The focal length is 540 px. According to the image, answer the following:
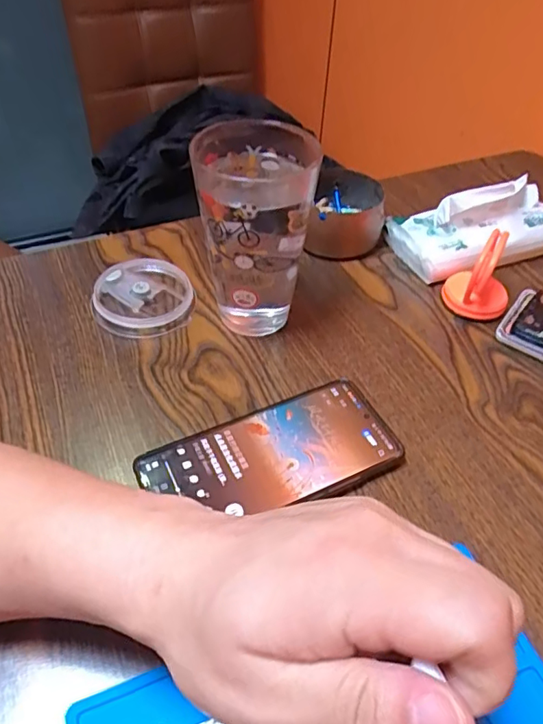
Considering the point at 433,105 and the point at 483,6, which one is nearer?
the point at 483,6

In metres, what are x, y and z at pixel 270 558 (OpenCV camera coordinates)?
(0.000, 0.064, 0.176)

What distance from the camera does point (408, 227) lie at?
512 millimetres

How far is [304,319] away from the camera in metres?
0.459

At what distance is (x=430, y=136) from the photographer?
54.49 inches

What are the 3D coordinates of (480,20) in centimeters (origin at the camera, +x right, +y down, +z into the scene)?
(46.0, -75.4, 119.9)

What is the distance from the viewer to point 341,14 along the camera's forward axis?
3.408ft

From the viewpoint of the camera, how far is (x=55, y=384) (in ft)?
1.320

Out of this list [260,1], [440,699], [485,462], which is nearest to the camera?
[440,699]

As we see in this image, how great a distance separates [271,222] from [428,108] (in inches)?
46.06

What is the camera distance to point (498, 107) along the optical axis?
4.491ft

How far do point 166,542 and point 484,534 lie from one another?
0.688ft

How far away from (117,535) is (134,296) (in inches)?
10.51

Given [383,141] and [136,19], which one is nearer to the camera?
[136,19]

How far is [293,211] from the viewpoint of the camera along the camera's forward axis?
0.384 metres

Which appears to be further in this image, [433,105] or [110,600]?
[433,105]

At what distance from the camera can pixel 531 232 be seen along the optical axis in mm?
507

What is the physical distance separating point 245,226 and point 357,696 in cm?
27.2

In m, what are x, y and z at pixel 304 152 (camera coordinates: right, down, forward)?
(0.024, -0.152, 0.394)

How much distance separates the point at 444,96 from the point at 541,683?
4.414 ft

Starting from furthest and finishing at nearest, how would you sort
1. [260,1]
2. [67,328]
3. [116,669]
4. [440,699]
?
1. [260,1]
2. [67,328]
3. [116,669]
4. [440,699]

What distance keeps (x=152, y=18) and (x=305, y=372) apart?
3.513 feet

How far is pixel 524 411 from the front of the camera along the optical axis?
1.307 feet
